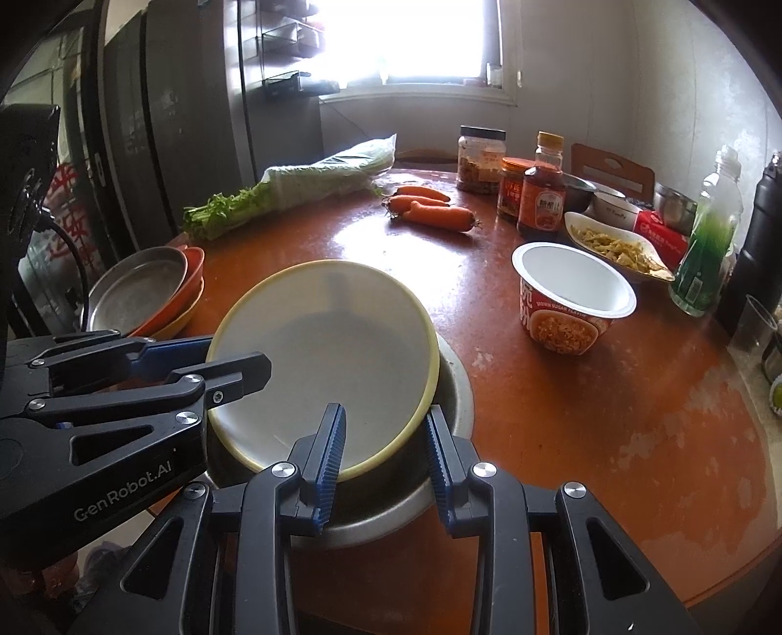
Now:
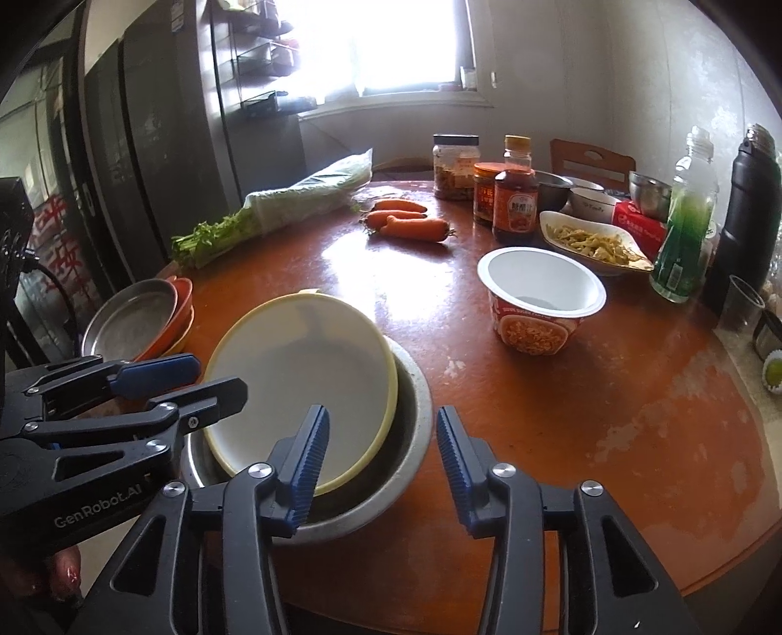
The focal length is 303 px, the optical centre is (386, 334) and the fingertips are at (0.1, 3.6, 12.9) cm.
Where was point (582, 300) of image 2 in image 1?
[613, 303]
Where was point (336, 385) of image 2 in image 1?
[361, 370]
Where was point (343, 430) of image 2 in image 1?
[365, 421]
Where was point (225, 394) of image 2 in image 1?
[249, 370]
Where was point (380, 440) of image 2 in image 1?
[410, 430]
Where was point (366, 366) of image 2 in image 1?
[397, 350]
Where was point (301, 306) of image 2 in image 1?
[328, 274]
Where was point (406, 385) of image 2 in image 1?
[443, 373]
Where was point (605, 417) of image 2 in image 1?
[628, 423]
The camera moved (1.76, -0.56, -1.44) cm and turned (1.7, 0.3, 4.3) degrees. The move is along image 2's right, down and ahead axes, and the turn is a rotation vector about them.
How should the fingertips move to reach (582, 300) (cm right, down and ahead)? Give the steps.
Match in image 1: (613, 303)
Lens distortion: too large to triangulate
Estimated depth ≈ 21.3 cm
Right of the camera ≈ 16.5 cm
Down from the camera ≈ -2.8 cm
Offset = (right, down, depth) - fingertips = (16.5, -2.8, 21.3) - (0.1, 3.6, 12.9) = (16.4, -6.4, 8.4) cm
Between the fingers? no
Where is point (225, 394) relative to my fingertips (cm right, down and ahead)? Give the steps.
Match in image 1: (249, 370)
Lens distortion: too large to triangulate
Estimated depth ≈ 12.6 cm
Right of the camera ≈ -7.6 cm
Down from the camera ≈ 2.8 cm
Offset = (right, down, depth) - fingertips = (-7.6, 2.8, 12.6) - (0.1, 3.6, 12.9) = (-7.7, -0.8, -0.3) cm
Between the fingers? no
